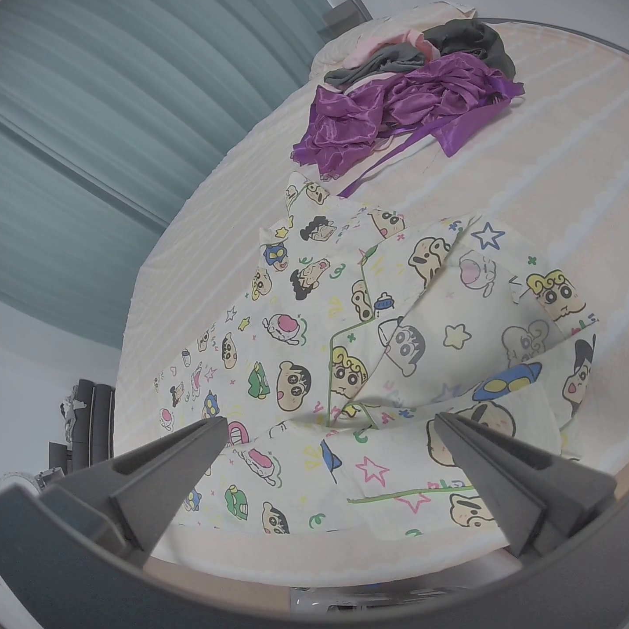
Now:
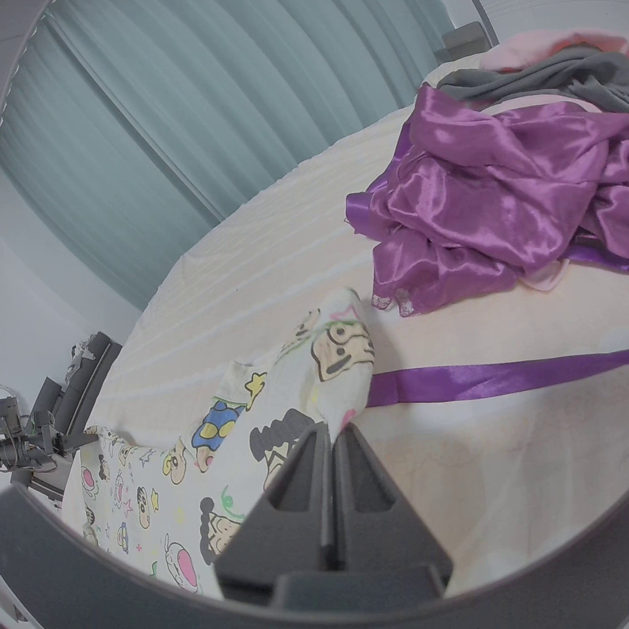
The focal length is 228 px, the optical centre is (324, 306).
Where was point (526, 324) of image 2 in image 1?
[379, 160]
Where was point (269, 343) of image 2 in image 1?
[276, 223]
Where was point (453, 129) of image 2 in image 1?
[332, 104]
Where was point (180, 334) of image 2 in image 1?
[195, 280]
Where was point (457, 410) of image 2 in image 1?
[363, 188]
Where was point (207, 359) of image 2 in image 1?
[235, 261]
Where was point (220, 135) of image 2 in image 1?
[146, 148]
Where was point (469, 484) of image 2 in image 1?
[375, 200]
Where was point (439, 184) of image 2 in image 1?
[332, 126]
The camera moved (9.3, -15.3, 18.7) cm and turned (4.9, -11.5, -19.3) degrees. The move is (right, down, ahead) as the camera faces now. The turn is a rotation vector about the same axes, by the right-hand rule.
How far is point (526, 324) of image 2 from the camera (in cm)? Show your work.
Match in image 1: (379, 160)
Lens distortion: too large to triangulate
Depth by eye ≈ 9.8 cm
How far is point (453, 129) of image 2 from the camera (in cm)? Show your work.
Match in image 1: (332, 104)
Lens distortion: too large to triangulate
Depth by eye ≈ 10.0 cm
